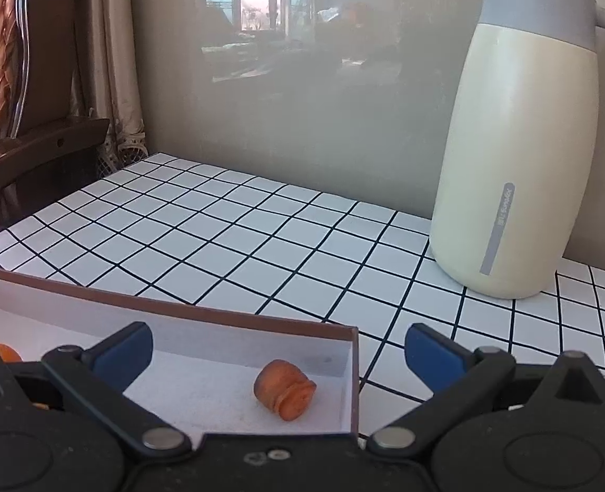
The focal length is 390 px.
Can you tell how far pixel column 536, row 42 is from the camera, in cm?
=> 21.1
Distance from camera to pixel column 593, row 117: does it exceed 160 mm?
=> yes
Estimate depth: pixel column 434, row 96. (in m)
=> 0.388
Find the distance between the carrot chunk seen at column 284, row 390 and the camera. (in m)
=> 0.208
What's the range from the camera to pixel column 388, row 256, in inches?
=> 14.2
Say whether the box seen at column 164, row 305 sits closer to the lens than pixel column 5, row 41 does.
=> yes
